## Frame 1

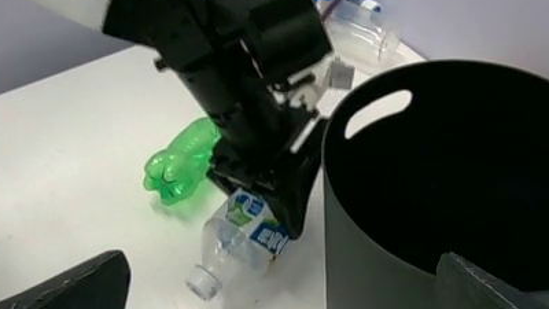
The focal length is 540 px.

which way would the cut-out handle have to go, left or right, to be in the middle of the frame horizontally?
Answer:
Left.
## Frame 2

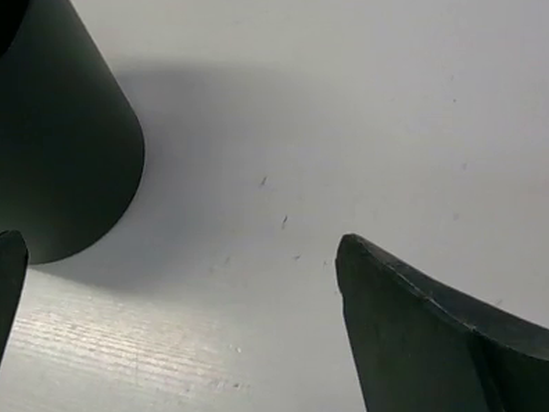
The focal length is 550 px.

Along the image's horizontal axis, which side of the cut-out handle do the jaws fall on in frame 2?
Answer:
Right.
